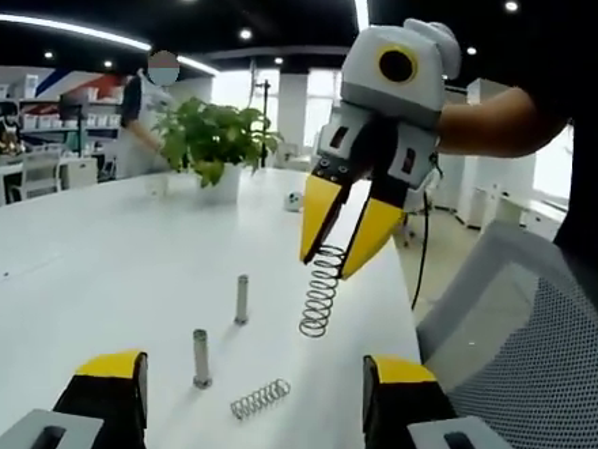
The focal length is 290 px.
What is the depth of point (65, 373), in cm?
19.5
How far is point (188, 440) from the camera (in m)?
0.161
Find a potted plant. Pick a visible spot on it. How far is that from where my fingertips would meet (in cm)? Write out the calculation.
Where the fingertips would meet: at (269, 359), depth: about 11.6 cm
Potted plant: at (214, 144), depth: about 80.4 cm
Forward = object depth - fingertip depth = 80.4 - 11.6 = 68.8 cm
Right of the fingertips: about -14.0 cm
Down from the fingertips: about -28.8 cm
Straight-line distance = sqrt(forward^2 + right^2 + down^2) = sqrt(68.8^2 + (-14.0)^2 + (-28.8)^2) = 75.9 cm
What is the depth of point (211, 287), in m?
0.389
